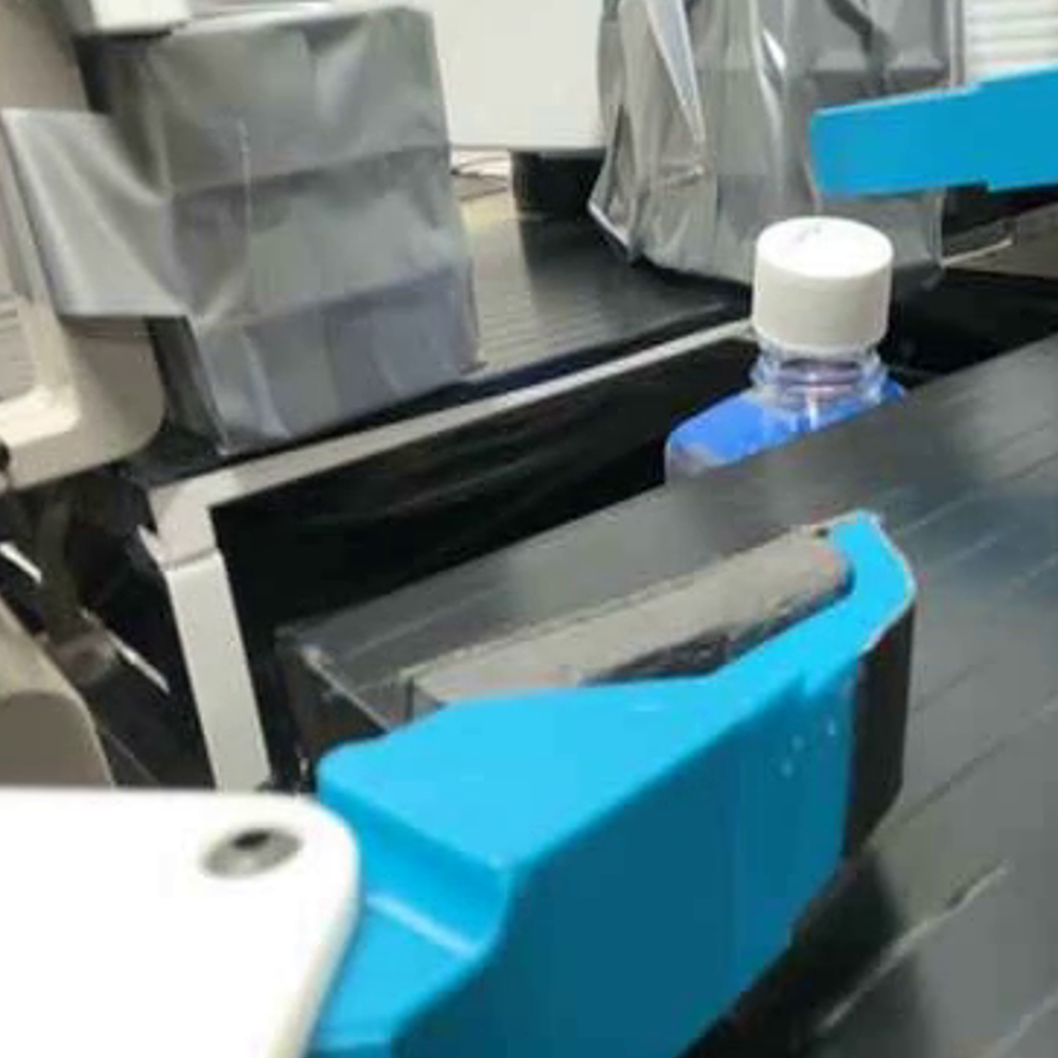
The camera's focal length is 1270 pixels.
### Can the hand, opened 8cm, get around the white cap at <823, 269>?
yes

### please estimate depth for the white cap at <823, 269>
34.3cm

